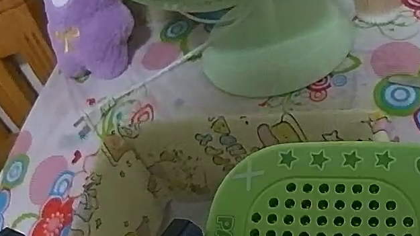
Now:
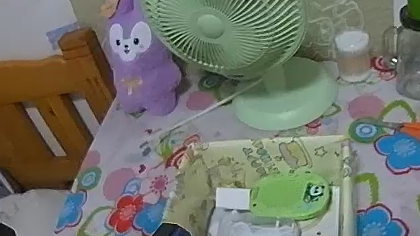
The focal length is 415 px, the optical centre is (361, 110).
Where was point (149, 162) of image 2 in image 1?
[86, 147]
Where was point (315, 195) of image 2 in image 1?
hidden
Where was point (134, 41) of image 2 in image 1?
out of view
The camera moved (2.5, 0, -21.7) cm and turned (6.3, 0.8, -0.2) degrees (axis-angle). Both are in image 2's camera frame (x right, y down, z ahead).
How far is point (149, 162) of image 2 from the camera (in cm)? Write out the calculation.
Same point in image 1: (86, 147)
Lens distortion: too large to triangulate
Estimated depth ≈ 58.7 cm
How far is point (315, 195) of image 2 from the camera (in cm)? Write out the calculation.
Same point in image 1: hidden, so can't triangulate
Estimated depth ≈ 45.9 cm
